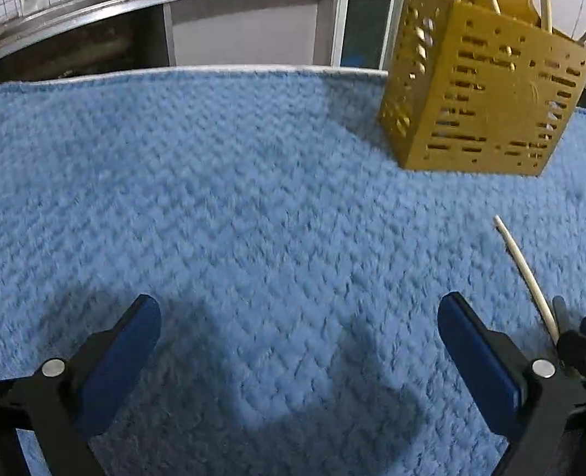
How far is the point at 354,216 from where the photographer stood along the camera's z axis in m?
0.204

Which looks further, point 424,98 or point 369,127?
point 369,127

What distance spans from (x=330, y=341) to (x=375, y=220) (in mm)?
83

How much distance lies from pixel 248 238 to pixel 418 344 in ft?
0.351

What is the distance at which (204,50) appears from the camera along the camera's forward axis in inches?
34.66

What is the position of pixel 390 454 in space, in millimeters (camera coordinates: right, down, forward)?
(41, 94, 119)

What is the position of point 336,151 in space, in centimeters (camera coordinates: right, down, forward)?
(3.2, -6.4, 24.4)

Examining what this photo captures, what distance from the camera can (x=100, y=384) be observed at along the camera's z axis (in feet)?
0.228

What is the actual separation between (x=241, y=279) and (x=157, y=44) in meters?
0.893

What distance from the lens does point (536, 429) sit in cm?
4.7

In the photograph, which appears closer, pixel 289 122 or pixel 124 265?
pixel 124 265

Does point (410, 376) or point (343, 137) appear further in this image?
point (343, 137)

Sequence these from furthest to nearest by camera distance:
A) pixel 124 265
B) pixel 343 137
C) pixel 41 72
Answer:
pixel 41 72 → pixel 343 137 → pixel 124 265

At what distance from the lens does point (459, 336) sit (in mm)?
96

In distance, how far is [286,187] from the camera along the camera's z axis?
8.50 inches

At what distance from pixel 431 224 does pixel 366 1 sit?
3.880 feet

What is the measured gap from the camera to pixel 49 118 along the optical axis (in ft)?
0.847

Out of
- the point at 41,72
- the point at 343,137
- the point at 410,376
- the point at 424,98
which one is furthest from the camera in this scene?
the point at 41,72

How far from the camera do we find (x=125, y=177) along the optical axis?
21.3 centimetres

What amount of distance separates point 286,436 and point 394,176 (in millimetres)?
182

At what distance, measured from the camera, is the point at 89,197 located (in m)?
0.199

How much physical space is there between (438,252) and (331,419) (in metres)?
0.115

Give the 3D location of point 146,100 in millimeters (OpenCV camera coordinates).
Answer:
(-140, -127, 281)
